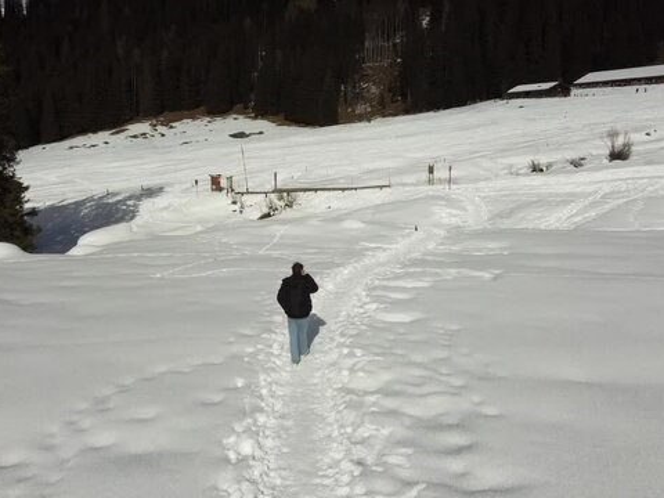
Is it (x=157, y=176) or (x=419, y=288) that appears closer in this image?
(x=419, y=288)

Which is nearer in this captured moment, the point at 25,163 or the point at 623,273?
the point at 623,273

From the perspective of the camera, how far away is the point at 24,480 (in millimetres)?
5444

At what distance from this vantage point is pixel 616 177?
86.9 feet

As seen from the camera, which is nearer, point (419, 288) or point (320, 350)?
point (320, 350)

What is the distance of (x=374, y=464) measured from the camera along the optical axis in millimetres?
5791

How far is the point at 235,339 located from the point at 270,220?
1620cm

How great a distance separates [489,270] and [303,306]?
682 cm

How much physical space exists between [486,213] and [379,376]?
57.1 feet

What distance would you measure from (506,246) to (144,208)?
65.9 feet

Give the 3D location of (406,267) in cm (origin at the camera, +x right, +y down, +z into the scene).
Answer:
(187, 47, 1500)

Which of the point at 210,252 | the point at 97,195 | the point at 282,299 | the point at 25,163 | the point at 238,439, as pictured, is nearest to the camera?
the point at 238,439

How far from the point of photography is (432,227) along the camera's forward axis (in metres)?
21.9

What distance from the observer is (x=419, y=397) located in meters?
7.23

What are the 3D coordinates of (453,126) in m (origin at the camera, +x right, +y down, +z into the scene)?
(10.70, -10.83, 52.61)

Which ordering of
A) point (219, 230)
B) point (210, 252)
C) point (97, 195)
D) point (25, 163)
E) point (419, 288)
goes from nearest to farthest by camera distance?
point (419, 288)
point (210, 252)
point (219, 230)
point (97, 195)
point (25, 163)

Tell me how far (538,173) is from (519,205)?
5386 millimetres

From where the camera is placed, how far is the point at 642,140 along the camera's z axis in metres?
34.8

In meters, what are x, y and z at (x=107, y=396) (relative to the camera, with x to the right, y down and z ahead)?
(-2.76, 1.81, 7.24)

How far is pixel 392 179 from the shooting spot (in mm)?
32201

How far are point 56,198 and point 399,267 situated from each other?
90.5 ft

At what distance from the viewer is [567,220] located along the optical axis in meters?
22.1

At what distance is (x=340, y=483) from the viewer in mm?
5490
